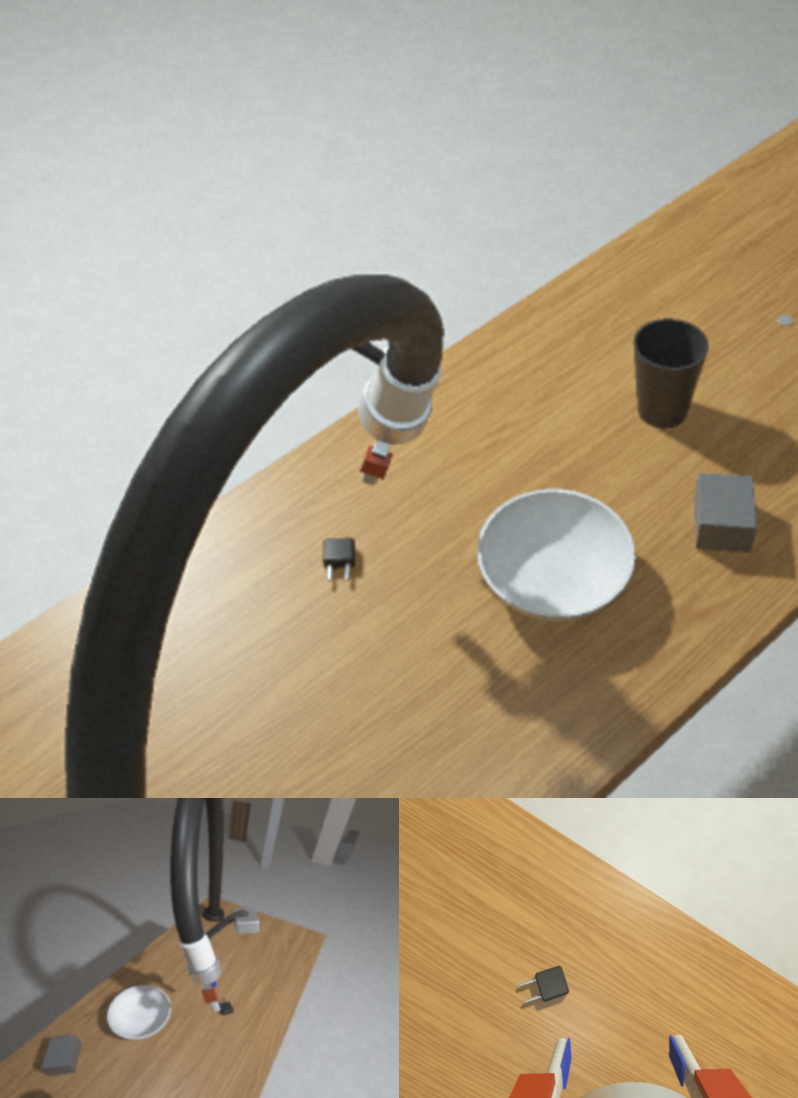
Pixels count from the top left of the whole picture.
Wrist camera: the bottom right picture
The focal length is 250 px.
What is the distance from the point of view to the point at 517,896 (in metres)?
0.300

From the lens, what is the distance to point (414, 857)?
29.1 cm

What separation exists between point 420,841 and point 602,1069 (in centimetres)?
33.6

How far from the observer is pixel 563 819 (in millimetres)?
966

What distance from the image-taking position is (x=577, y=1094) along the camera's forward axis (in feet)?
0.929

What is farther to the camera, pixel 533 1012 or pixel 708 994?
pixel 708 994

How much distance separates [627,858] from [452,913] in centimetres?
80.5

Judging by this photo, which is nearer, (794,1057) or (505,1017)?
(505,1017)

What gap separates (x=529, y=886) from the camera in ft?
0.992

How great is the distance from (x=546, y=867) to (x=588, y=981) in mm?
146

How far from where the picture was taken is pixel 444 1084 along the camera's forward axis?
26.9cm

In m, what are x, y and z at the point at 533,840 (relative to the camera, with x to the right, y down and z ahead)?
(-0.080, -0.131, 0.309)

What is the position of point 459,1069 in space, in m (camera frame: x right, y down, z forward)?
(-0.150, 0.131, 0.272)

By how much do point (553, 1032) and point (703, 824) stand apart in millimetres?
1074

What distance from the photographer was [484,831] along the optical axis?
11.95 inches

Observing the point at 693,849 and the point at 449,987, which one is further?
the point at 693,849

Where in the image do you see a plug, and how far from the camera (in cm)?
(548, 984), 27.6 cm

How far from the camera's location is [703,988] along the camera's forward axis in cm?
31.3
